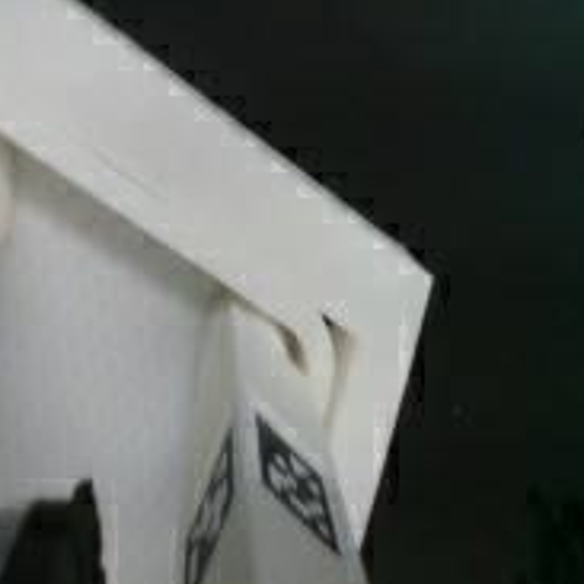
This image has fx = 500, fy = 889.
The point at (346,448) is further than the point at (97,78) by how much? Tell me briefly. The point at (346,448) sits 29 millimetres further back.
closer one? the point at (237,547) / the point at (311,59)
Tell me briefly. The closer one is the point at (237,547).
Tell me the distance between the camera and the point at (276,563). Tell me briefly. It's roughly 88 millimetres from the lens.
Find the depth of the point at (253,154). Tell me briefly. Its depth is about 158 millimetres.
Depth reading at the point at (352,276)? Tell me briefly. 168 millimetres from the camera.
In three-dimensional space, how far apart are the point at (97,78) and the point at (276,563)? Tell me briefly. Best guess: 102 millimetres.
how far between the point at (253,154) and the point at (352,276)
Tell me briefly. Best guess: 40 millimetres.
